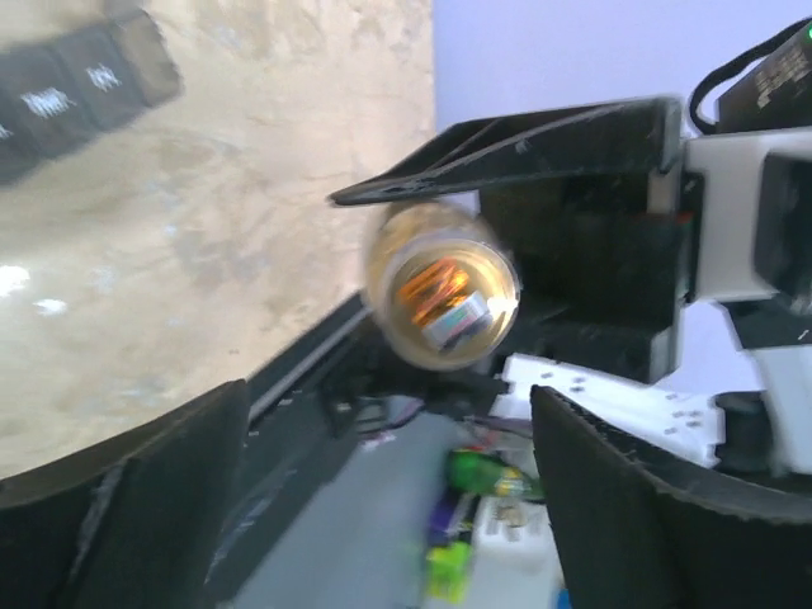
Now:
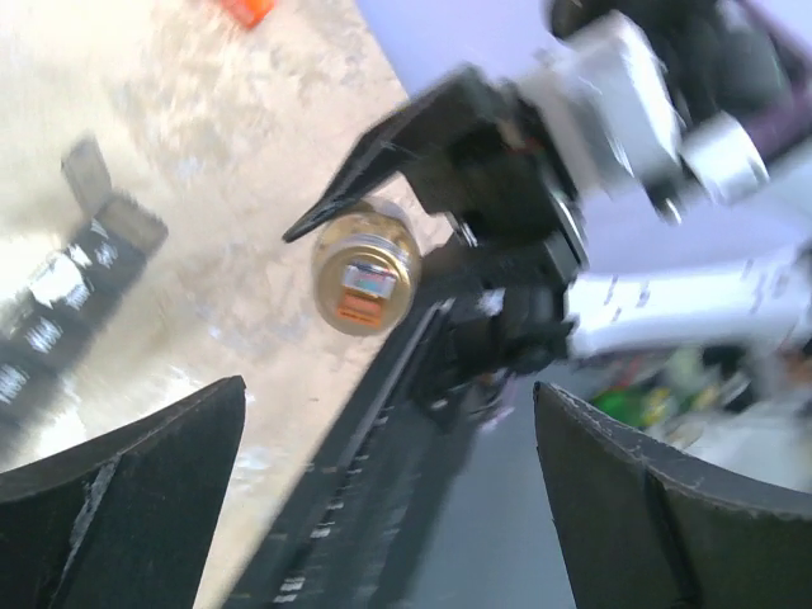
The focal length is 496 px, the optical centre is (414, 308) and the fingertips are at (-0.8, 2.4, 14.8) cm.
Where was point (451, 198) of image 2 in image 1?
[528, 237]
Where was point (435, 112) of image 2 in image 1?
[604, 131]
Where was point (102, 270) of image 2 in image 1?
[92, 91]
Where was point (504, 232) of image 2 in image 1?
[580, 298]
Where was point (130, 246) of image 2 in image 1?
[133, 83]
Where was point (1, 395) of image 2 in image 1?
out of view
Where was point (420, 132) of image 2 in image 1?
[571, 147]
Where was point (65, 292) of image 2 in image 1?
[39, 91]
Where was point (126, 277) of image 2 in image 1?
[116, 115]
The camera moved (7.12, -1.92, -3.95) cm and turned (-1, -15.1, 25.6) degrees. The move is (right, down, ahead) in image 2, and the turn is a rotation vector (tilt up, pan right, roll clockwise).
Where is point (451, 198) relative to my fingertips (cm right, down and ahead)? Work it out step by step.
Same point in image 1: (528, 237)
Lens distortion: small
Corrected for the turn = (528, 237) rotated by (1, 15.1, -25.6) degrees = (624, 144)
Disparity in x = 624 − 451 = 173 px
Pixels from centre = 624 − 414 = 210 px
Depth = (focal length × move right − pixels from centre × move ahead) ÷ disparity = (496 × 7.12 − 210 × (-3.95)) ÷ 173 = (3531.52 − (-829.5)) ÷ 173 = 4361.02 ÷ 173 = 25.2 cm
Right of the camera = (x − centre x) × depth ÷ focal length = (451 − 414) × 25.2 ÷ 496 = 1.9 cm
Down from the camera = (y − centre y) × depth ÷ focal length = (198 − 308) × 25.2 ÷ 496 = -5.6 cm
Offset = (right, down, depth) − fingertips = (1.9, -5.6, 25.2) − (-0.8, 2.4, 14.8) = (2.7, -8.0, 10.4) cm
Would closing now pinch that exact spot? no
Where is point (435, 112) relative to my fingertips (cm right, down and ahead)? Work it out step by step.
Same point in image 1: (604, 131)
Lens distortion: small
Corrected for the turn = (604, 131) rotated by (1, 15.1, -25.6) degrees = (654, -6)
Disparity in x = 654 − 435 = 219 px
Pixels from centre = 654 − 414 = 240 px
Depth = (focal length × move right − pixels from centre × move ahead) ÷ disparity = (496 × 7.12 − 240 × (-3.95)) ÷ 219 = (3531.52 − (-948)) ÷ 219 = 4479.52 ÷ 219 = 20.5 cm
Right of the camera = (x − centre x) × depth ÷ focal length = (435 − 414) × 20.5 ÷ 496 = 0.9 cm
Down from the camera = (y − centre y) × depth ÷ focal length = (112 − 308) × 20.5 ÷ 496 = -8.1 cm
Offset = (right, down, depth) − fingertips = (0.9, -8.1, 20.5) − (-0.8, 2.4, 14.8) = (1.7, -10.5, 5.7) cm
Would closing now pinch that exact spot? no
